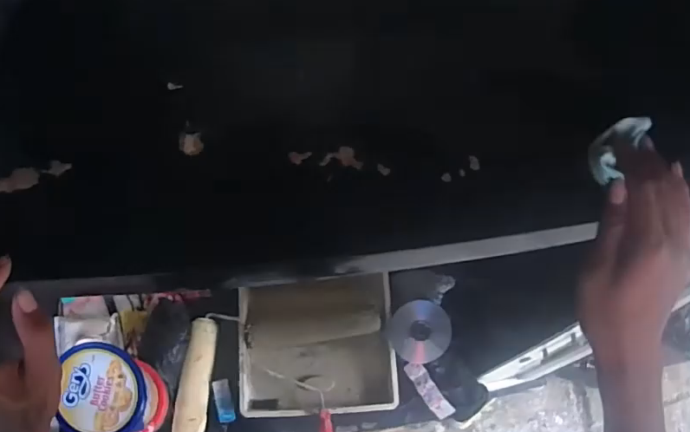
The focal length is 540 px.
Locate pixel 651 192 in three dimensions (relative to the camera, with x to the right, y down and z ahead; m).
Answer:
(0.203, -0.012, 0.310)

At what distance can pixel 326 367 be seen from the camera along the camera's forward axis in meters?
0.972

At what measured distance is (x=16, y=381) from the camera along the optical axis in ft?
0.887

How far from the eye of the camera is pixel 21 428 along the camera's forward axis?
275mm

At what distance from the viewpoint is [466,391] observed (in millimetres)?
975

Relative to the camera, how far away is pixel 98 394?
659 mm

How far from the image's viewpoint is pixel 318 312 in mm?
1010

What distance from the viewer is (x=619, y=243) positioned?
0.314 metres

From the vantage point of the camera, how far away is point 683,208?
31.9 cm

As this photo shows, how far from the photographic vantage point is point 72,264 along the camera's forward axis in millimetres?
920
